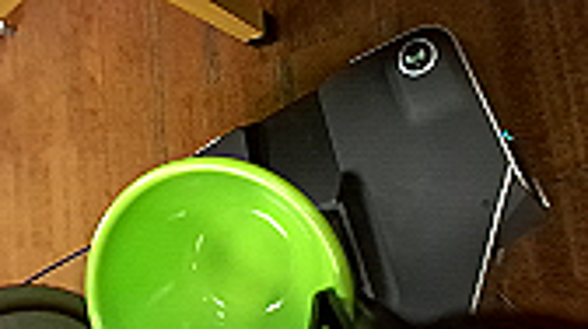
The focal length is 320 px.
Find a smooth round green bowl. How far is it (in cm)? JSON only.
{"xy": [218, 253], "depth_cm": 16.8}
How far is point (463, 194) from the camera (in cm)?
41.9
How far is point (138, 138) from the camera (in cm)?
129.1
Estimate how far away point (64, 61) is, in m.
1.632
